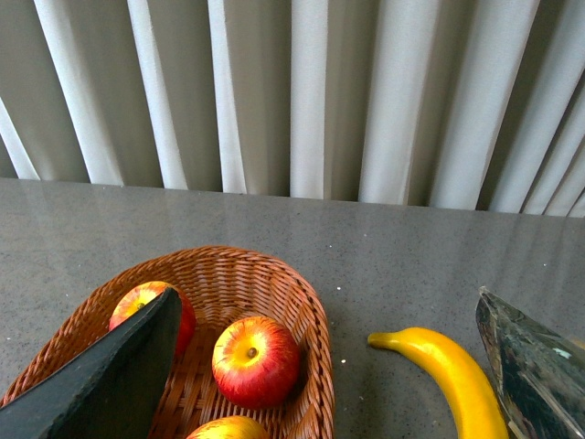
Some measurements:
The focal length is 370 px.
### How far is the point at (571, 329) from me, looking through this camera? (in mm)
412

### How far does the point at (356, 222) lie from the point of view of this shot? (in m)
0.607

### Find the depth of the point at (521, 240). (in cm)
56.9

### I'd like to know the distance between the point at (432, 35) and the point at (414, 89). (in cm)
7.4

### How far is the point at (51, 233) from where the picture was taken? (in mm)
574

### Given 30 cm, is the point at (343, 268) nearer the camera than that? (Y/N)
N

